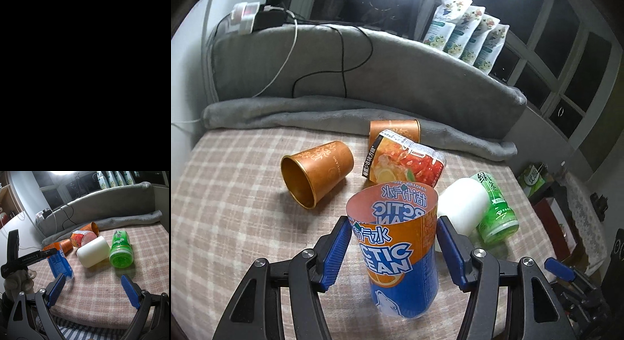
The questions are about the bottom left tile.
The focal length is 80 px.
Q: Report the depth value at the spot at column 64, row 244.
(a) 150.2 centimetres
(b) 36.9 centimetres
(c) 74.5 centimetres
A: b
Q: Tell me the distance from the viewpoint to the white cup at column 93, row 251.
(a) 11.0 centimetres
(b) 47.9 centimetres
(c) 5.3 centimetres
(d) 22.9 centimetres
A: d
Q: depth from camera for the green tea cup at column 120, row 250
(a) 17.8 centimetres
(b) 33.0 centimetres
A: a
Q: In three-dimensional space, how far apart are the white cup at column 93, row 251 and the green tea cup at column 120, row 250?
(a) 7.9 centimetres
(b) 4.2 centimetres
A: a
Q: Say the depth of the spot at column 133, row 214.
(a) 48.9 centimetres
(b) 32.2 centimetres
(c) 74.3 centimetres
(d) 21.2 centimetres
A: b
